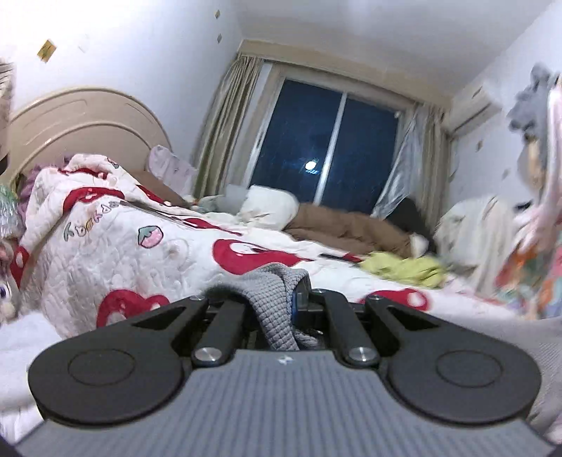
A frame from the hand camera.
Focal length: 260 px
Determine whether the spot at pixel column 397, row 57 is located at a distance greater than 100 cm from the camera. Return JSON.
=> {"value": true}
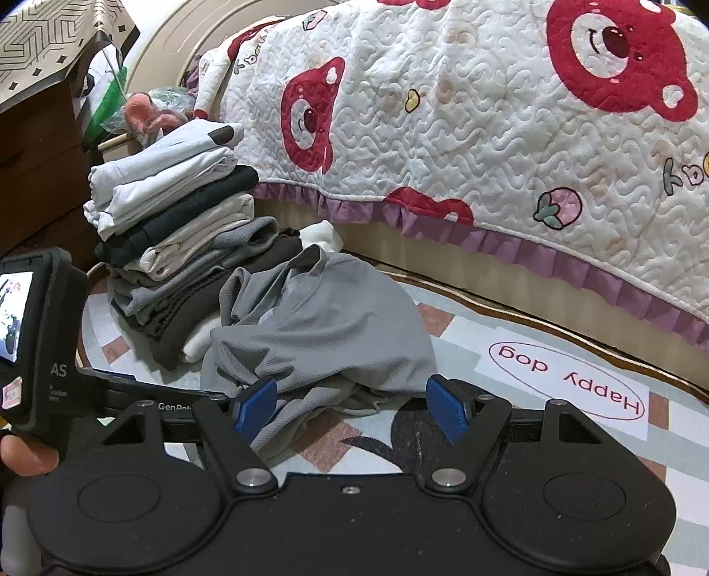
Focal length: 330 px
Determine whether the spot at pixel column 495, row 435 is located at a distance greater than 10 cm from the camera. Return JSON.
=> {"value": false}
